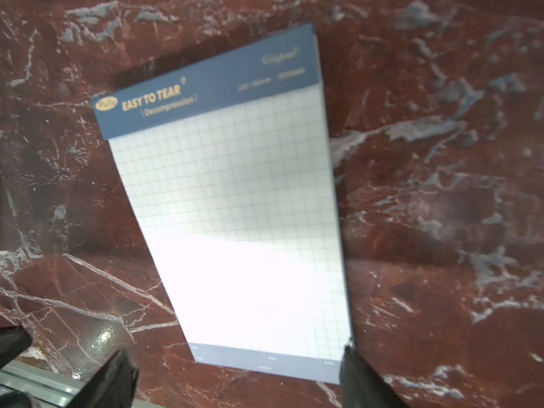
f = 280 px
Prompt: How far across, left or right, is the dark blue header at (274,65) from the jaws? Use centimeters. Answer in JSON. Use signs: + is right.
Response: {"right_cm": 1.2}

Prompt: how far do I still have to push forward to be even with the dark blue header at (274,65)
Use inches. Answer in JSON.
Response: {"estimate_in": 1.4}

